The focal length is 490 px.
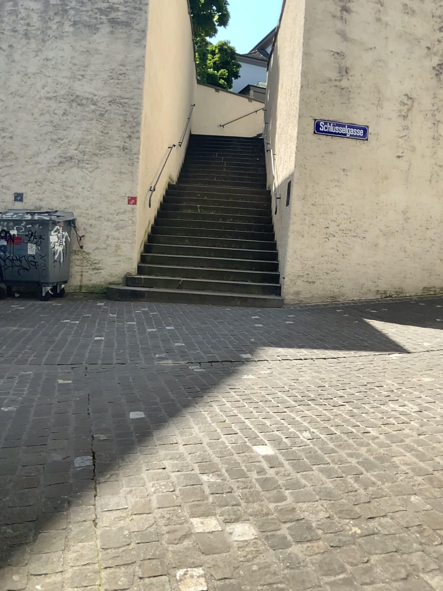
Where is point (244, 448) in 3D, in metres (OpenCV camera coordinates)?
(0.11, 0.75, 2.40)

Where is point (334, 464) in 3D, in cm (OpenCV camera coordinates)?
(52, 79, 226)

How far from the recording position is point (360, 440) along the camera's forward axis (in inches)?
100

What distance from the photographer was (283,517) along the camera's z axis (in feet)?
5.96

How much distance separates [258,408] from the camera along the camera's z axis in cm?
300

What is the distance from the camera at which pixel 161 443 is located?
94.6 inches

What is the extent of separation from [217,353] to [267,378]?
929mm

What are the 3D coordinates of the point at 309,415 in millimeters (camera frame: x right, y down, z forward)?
(513, 720, 2898)

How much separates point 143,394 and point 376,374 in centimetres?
186

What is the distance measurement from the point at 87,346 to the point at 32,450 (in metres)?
2.38

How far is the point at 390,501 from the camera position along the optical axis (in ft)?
6.47

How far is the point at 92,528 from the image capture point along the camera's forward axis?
1674mm

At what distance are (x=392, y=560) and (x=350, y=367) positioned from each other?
2.56 m

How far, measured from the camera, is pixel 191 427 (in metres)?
2.64

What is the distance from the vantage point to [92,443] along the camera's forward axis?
236cm

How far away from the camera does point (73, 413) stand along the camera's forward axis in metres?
2.78

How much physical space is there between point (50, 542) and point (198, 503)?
544 millimetres

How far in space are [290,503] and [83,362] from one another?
2.54 m
